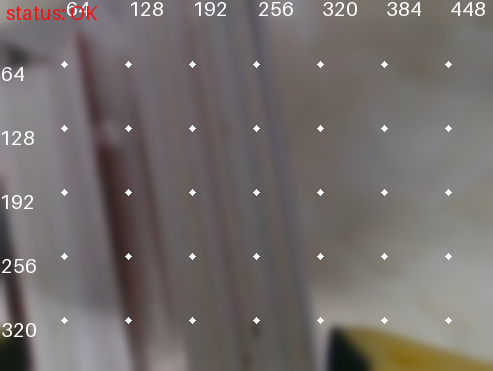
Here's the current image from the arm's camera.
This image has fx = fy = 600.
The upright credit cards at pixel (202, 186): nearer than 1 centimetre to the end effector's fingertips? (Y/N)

N.

